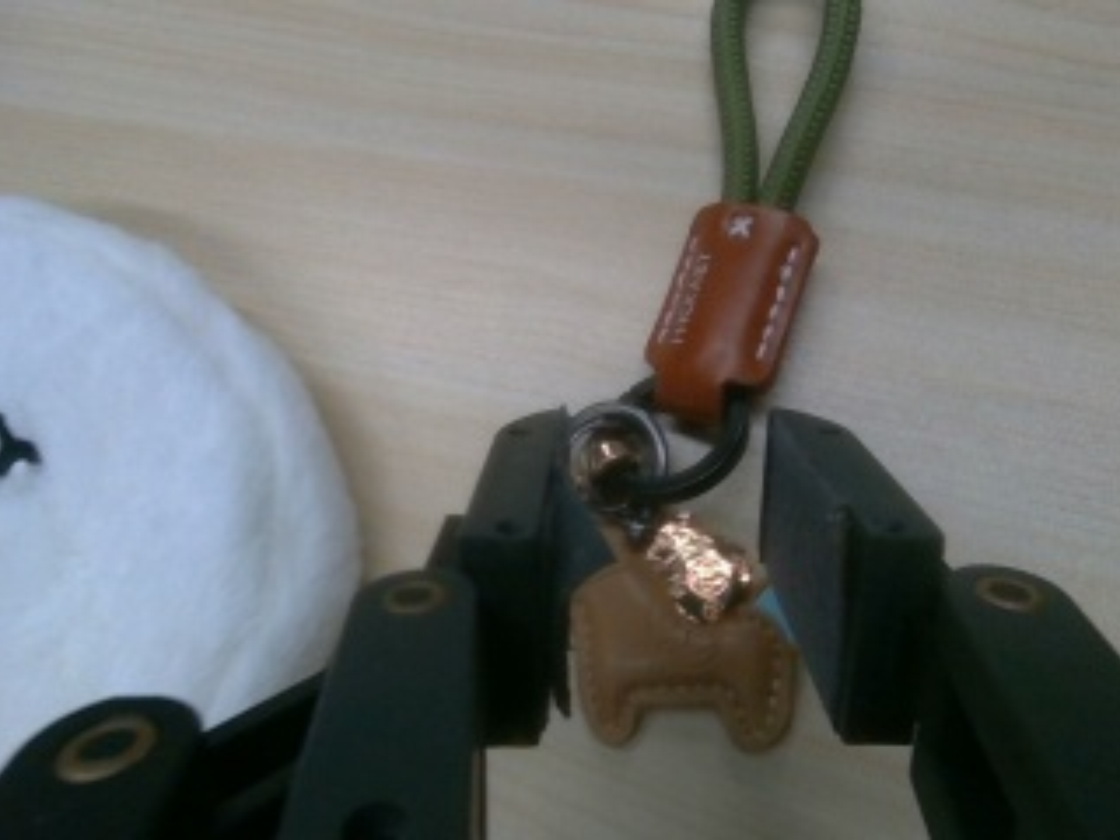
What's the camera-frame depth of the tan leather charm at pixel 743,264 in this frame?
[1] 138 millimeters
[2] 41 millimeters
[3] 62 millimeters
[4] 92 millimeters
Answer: 1
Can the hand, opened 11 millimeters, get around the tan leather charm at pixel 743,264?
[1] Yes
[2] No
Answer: 2
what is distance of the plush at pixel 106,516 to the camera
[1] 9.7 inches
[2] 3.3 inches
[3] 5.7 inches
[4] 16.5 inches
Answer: 3
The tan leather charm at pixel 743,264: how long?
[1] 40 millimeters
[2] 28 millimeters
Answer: 1
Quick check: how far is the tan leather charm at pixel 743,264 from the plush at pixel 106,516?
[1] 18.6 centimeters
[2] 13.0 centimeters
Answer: 2
